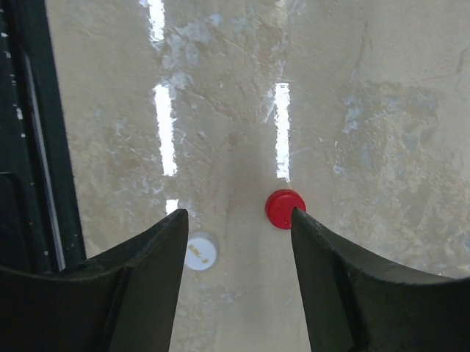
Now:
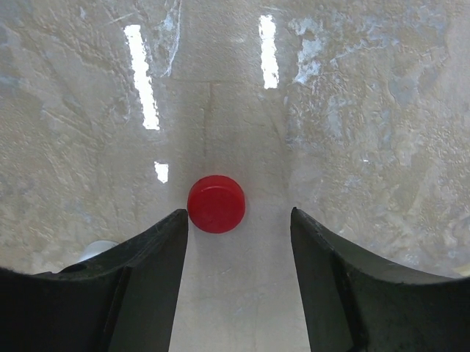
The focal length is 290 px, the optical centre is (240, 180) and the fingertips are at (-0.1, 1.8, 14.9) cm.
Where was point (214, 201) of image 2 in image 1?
[286, 206]
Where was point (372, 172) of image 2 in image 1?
[391, 195]
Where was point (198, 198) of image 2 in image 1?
[275, 202]
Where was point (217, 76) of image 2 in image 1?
[294, 126]
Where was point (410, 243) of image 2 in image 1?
[420, 252]
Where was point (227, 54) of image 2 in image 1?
[302, 113]
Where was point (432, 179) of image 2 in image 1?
[433, 203]
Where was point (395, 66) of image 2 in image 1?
[405, 126]
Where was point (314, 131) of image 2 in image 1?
[353, 164]
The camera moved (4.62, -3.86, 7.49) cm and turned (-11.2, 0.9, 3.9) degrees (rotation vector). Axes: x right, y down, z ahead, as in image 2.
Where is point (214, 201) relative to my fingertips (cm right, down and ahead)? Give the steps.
Match in image 1: (286, 206)
Lens distortion: small
Corrected for the turn = (286, 206) rotated by (11.2, -0.9, -3.9) degrees = (281, 146)
Disparity in x = 281 - 214 = 67 px
Pixels from centre = 281 - 240 = 41 px
Depth = (focal length * move right - pixels from centre * move ahead) / disparity = (290 * 4.62 - 41 * 7.49) / 67 = (1339.8 - 307.09) / 67 = 1032.71 / 67 = 15.4 cm
Right of the camera = (x - centre x) * depth / focal length = (214 - 240) * 15.4 / 290 = -1.4 cm
Down from the camera = (y - centre y) * depth / focal length = (201 - 180) * 15.4 / 290 = 1.1 cm
Offset = (right, down, depth) - fingertips = (-1.4, 1.1, 15.4) - (-0.1, 1.8, 14.9) = (-1.3, -0.7, 0.5) cm
Between the fingers? maybe
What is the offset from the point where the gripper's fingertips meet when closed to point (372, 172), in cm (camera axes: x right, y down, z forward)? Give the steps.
Match in image 1: (391, 195)
Lens distortion: small
Corrected for the turn = (391, 195) rotated by (11.2, -0.9, -3.9) degrees = (386, 128)
Disparity in y = 128 - 172 = -44 px
Pixels from centre = 128 - 180 = -52 px
Depth = (focal length * move down - pixels from centre * move ahead) / disparity = (290 * (-3.86) - (-52) * 7.49) / (-44) = (-1119.4 - (-389.48)) / (-44) = -729.92 / (-44) = 16.6 cm
Right of the camera = (x - centre x) * depth / focal length = (372 - 240) * 16.6 / 290 = 7.6 cm
Down from the camera = (y - centre y) * depth / focal length = (172 - 180) * 16.6 / 290 = -0.5 cm
Offset = (right, down, depth) - fingertips = (7.6, -0.5, 16.6) - (-0.1, 1.8, 14.9) = (7.7, -2.3, 1.7) cm
Between the fingers? no
